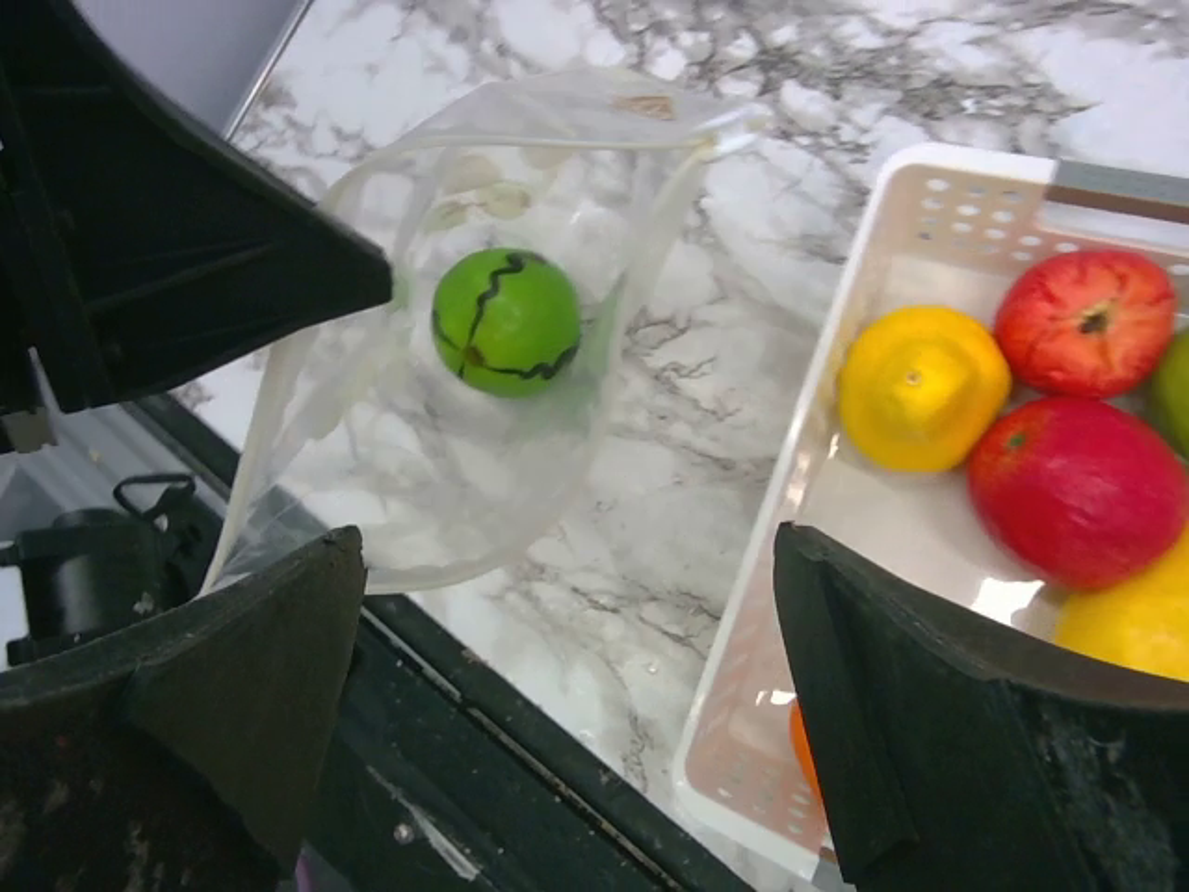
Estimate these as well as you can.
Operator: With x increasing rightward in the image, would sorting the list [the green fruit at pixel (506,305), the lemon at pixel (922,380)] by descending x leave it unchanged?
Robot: no
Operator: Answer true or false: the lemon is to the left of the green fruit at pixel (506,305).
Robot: false
